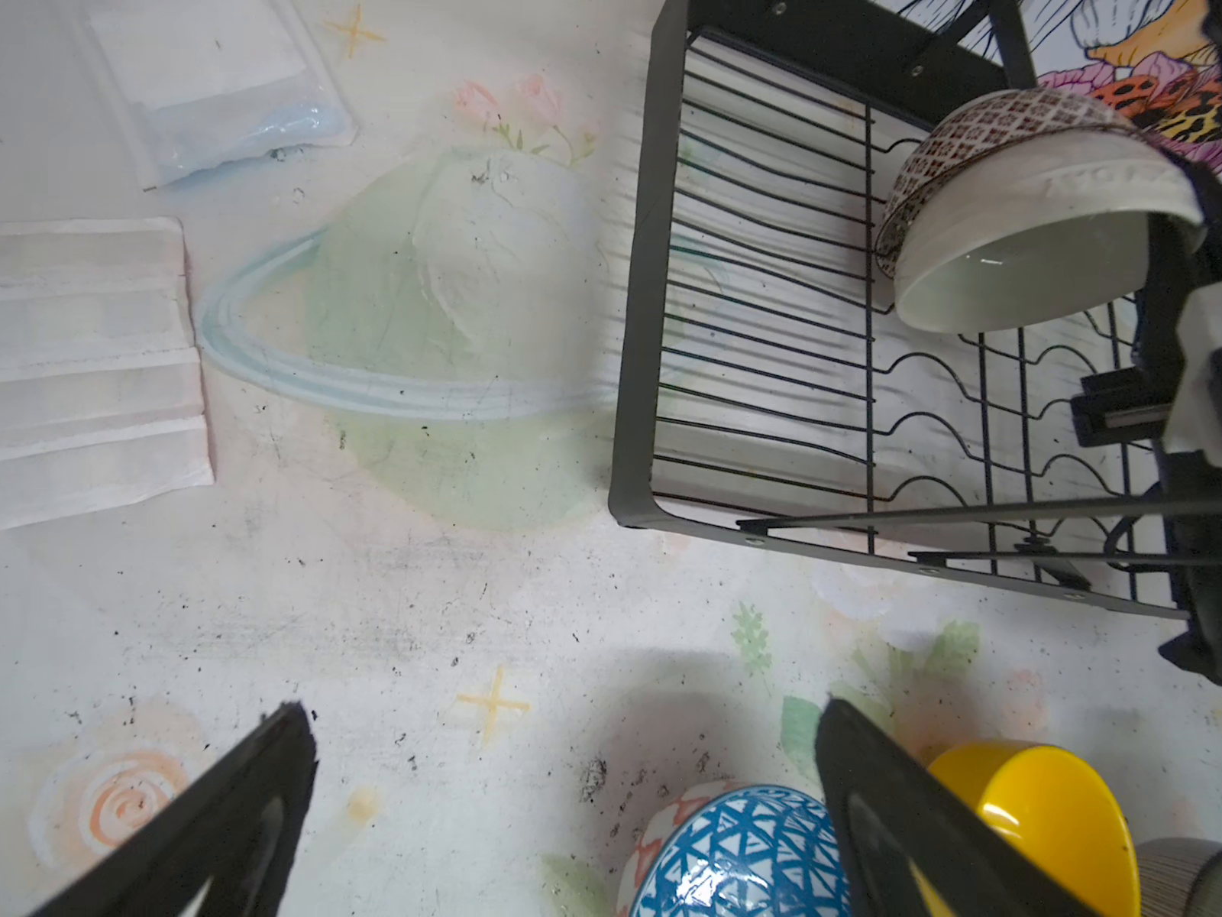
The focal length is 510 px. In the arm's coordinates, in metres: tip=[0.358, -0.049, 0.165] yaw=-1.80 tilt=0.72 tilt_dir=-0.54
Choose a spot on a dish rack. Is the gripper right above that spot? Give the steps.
Dish rack: at (817, 431)
Where the gripper would land: (475, 632)
Gap right in the image: about 0.200 m
Gap up in the image: about 0.100 m
Image right, in the arm's axes = (cos(yaw), sin(yaw)) = (cos(-1.80), sin(-1.80)) = (-0.227, -0.974)
Image up, in the arm's axes = (-sin(yaw), cos(yaw)) = (0.974, -0.227)
Move = gap right * image right + gap up * image up = 0.200 * (-0.227, -0.974) + 0.100 * (0.974, -0.227) = (0.052, -0.217) m
New position = tip + move = (0.358, -0.049) + (0.052, -0.217) = (0.410, -0.266) m
Length of the move = sqrt(0.052^2 + (-0.217)^2) = 0.223 m
Lined up (within 0.02 m)? 0.223 >= 0.02, so no
